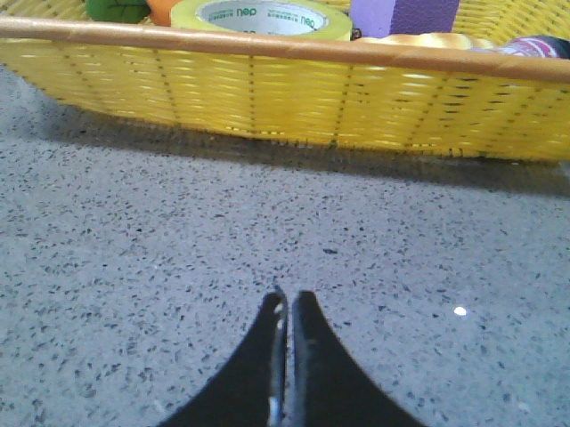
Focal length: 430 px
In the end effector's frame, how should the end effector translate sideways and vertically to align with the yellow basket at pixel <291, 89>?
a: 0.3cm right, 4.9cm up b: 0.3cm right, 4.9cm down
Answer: a
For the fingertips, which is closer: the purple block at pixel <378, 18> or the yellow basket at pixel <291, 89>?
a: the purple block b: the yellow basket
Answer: b
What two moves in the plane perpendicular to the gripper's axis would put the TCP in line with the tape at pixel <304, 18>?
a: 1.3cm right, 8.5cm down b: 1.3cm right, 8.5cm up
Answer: b
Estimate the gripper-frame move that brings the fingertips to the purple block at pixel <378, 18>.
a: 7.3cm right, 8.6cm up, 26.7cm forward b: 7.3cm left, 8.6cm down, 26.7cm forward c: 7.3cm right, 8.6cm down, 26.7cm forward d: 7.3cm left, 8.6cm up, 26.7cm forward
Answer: a
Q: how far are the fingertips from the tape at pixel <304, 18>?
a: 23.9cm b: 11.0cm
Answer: a
